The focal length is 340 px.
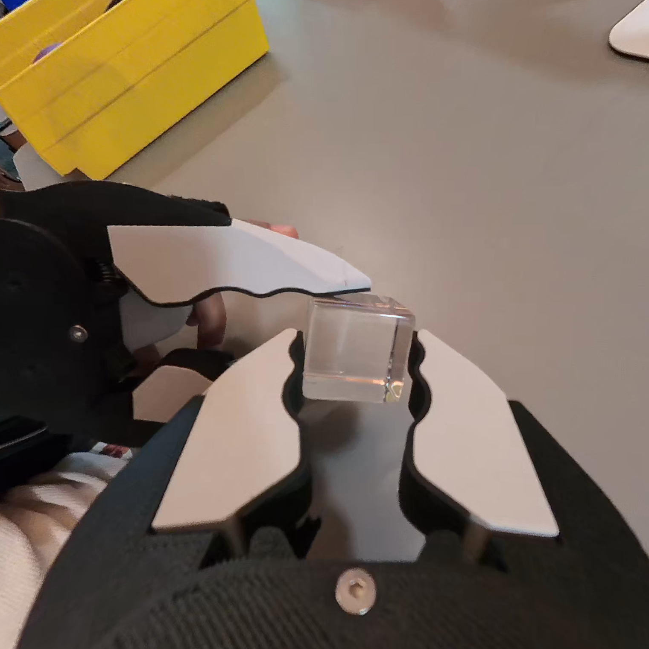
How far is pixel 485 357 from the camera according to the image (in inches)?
7.54

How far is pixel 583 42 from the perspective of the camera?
0.968 feet

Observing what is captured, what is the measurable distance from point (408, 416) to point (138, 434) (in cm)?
13.2

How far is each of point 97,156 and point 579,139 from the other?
1.527 feet

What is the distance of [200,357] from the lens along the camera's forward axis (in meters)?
0.148

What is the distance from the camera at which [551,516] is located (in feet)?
0.191

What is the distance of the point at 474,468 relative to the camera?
0.226 ft

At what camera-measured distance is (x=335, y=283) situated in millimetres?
133

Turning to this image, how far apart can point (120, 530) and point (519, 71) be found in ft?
1.333

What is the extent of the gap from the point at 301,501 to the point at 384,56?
44.7 cm

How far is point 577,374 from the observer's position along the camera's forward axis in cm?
17.0

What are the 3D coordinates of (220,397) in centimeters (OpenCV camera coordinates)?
(-2.7, 2.0, 9.4)

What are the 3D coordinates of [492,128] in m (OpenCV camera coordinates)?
(0.137, -0.156, 0.281)

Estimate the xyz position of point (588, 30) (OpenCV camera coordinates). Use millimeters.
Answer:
(230, -251, 300)

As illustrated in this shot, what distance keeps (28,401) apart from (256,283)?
0.316ft

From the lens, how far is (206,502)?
0.066m

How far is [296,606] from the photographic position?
0.046 metres

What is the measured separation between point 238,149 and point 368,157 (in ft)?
0.490
